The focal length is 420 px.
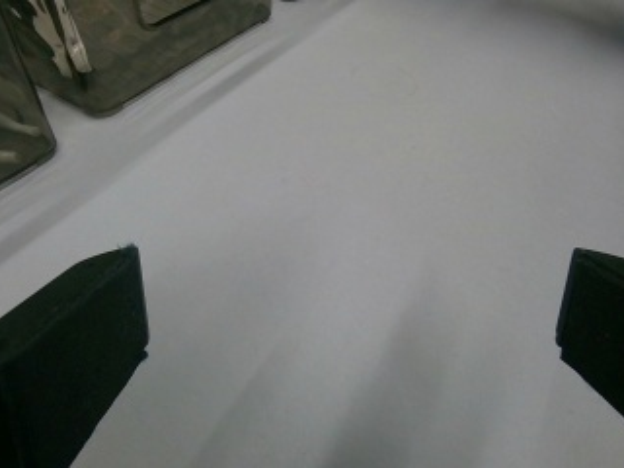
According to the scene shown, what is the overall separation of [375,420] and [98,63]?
0.18m

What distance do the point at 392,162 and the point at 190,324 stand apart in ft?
0.40

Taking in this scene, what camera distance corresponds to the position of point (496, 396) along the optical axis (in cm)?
14.0

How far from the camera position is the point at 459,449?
0.420 ft

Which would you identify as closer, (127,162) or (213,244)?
(213,244)

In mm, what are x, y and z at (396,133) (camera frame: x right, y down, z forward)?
(45, -53, 223)

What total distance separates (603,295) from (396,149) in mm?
152

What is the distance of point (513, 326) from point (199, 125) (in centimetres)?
16.6

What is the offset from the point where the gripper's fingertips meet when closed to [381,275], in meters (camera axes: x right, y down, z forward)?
(0.016, 0.010, 0.053)

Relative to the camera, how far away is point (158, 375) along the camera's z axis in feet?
0.43

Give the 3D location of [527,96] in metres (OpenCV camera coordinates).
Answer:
(0.135, -0.086, 0.263)

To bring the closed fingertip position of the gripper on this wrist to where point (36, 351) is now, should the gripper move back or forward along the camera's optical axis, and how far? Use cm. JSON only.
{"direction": "back", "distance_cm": 5.6}

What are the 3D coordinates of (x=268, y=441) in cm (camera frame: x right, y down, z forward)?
(-1.3, 6.1, 12.4)

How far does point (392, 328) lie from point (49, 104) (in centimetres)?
19.2

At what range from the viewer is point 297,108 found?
0.742ft

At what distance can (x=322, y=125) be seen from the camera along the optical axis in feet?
0.72

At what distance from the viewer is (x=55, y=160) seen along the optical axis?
18.3cm

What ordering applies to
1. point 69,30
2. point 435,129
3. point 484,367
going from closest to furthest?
point 484,367 → point 69,30 → point 435,129

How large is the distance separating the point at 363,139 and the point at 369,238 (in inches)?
2.55

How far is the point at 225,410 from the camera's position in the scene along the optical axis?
0.13 metres

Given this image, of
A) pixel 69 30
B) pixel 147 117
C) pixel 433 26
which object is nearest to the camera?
pixel 69 30

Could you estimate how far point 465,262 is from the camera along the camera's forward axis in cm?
17.4

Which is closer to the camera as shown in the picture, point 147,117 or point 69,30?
point 69,30

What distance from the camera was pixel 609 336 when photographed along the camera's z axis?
73 mm

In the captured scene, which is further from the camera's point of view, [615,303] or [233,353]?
[233,353]

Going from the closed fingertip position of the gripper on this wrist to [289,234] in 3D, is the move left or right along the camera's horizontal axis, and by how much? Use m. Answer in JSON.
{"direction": "left", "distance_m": 0.020}

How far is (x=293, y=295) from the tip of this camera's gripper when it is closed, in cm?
4.9
